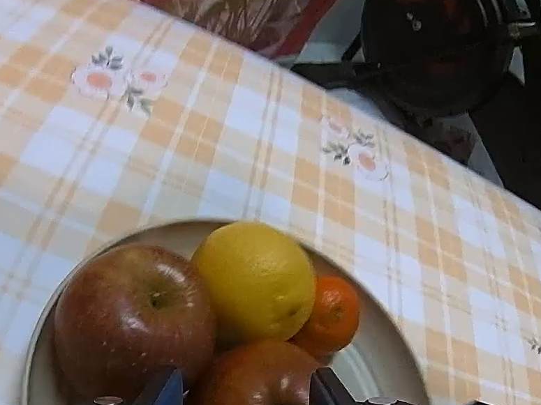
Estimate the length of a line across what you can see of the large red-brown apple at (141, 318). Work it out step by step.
Physical size ≈ 6.1 cm
Endpoints: (54, 340), (210, 302)
Apparent size = √((210 - 54)² + (340 - 302)²) = 161 px
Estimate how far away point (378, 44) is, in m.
1.40
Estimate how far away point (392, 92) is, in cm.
142.4
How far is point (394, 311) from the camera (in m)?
0.32
